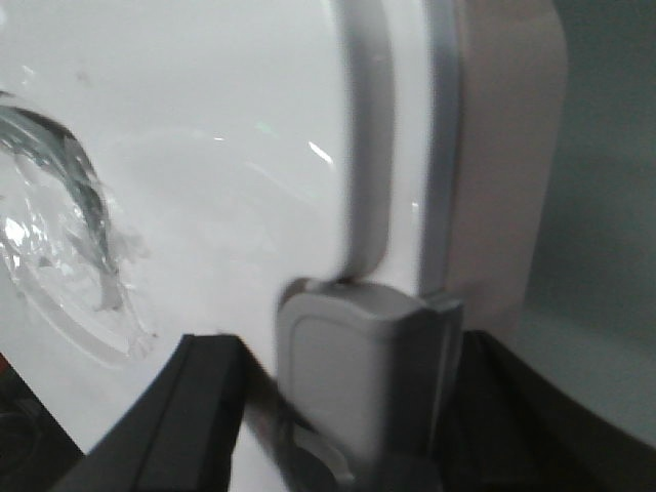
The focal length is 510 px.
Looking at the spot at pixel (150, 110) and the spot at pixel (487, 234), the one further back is the spot at pixel (150, 110).
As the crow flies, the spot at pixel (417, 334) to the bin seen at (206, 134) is 6 cm.
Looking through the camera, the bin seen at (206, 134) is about 10 cm away.
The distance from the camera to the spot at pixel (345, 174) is 8 cm.
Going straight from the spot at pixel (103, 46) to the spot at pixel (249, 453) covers 10 cm.
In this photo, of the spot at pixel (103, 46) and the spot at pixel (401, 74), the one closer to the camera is the spot at pixel (401, 74).
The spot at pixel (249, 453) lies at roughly 12 cm from the camera.
